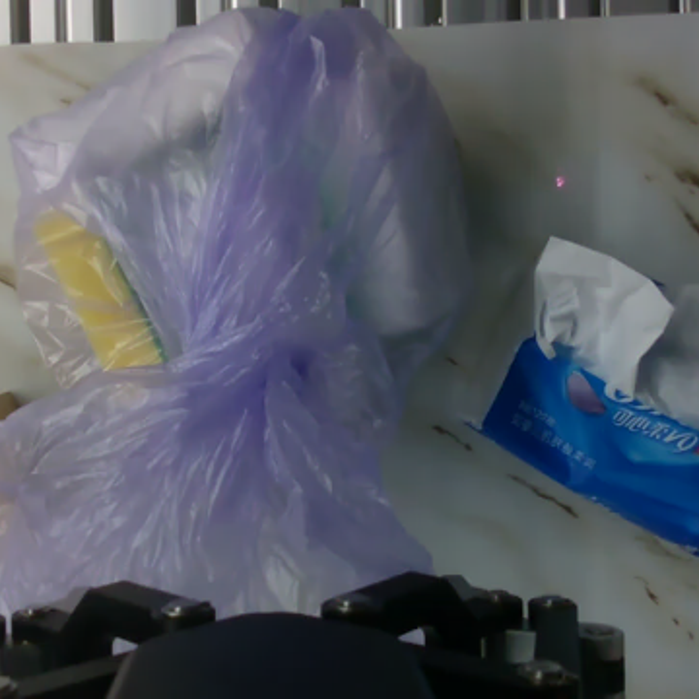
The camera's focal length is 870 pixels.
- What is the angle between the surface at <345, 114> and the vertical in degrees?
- 70 degrees
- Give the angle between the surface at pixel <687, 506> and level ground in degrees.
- 25 degrees
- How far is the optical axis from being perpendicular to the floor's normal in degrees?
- 85 degrees
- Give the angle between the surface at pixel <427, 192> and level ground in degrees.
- 55 degrees
